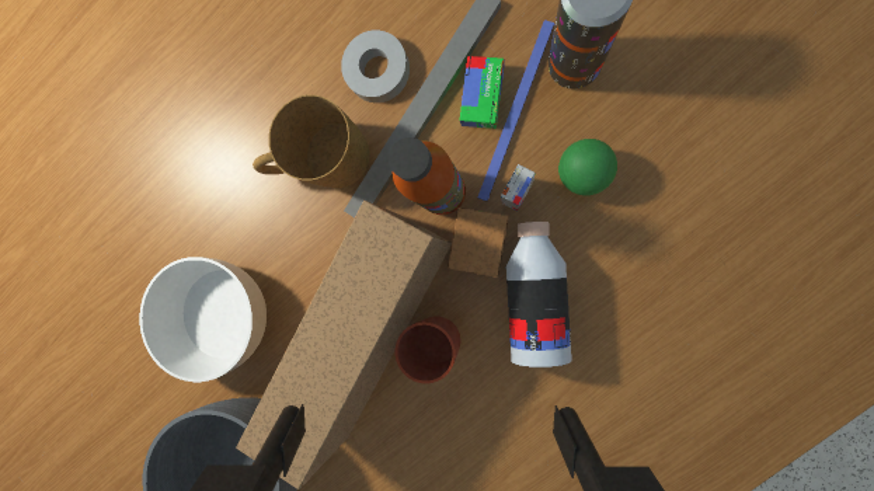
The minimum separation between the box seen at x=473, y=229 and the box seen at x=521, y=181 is 11 millimetres.
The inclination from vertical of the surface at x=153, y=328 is 4 degrees.
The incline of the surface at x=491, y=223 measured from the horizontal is 0 degrees.
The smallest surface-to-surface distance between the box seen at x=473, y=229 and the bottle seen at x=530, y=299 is 6 millimetres.
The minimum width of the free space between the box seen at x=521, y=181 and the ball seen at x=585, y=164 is 25 millimetres.
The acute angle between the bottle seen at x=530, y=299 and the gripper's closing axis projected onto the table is 86 degrees.
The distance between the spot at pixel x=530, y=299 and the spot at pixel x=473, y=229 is 88 millimetres.
